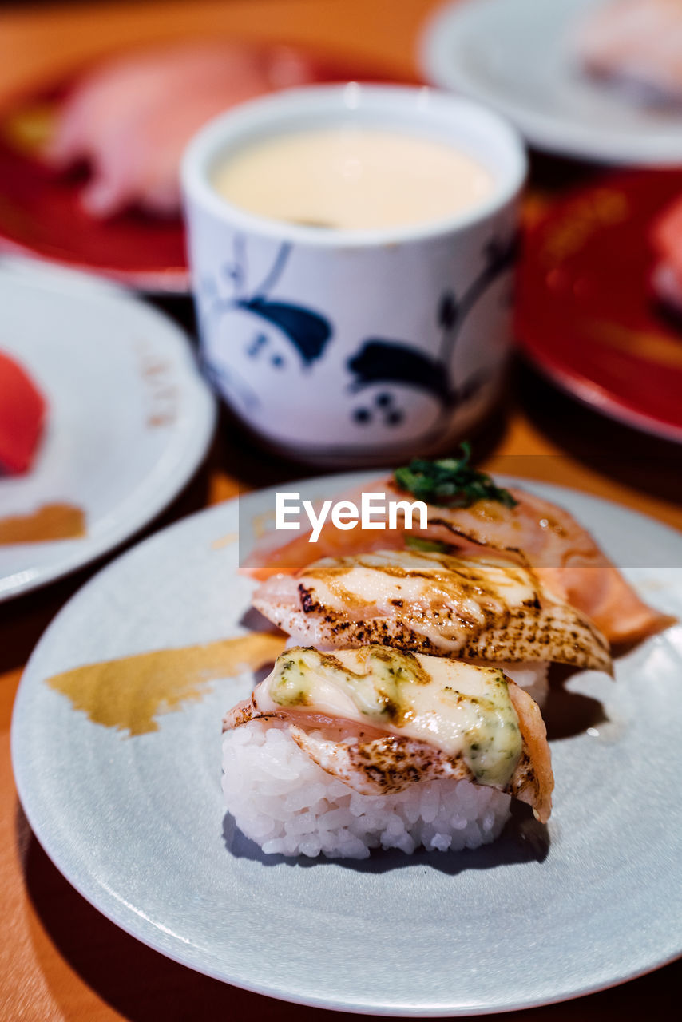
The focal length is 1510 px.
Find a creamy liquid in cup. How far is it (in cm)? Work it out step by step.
Pixel: (353, 178)
Edges: (214, 176), (494, 182)
Size in pixels = sqrt((494 - 214)^2 + (182 - 176)^2) = 280 px
Physical size ≈ 6.8 cm
Distance = focal length * physical size / size in pixels = 1510 * 6.8 / 280 = 36.7 cm
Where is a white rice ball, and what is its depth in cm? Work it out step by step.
Pixel: (342, 811)
Edges: (223, 783), (499, 832)
Size in pixels = sqrt((499 - 223)^2 + (832 - 783)^2) = 280 px
Physical size ≈ 4.9 cm
Distance = focal length * physical size / size in pixels = 1510 * 4.9 / 280 = 26.4 cm
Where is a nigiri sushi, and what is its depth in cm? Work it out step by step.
Pixel: (494, 535)
Edges: (255, 550), (668, 617)
Size in pixels = sqrt((668 - 255)^2 + (617 - 550)^2) = 418 px
Physical size ≈ 8.3 cm
Distance = focal length * physical size / size in pixels = 1510 * 8.3 / 418 = 30.0 cm
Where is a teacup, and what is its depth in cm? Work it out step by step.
Pixel: (354, 288)
Edges: (354, 83), (354, 463)
Size in pixels = 463 - 83 = 380 px
Physical size ≈ 8.6 cm
Distance = focal length * physical size / size in pixels = 1510 * 8.6 / 380 = 34.2 cm
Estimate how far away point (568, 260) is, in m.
0.416
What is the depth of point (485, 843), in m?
0.265
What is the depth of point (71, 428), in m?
0.366
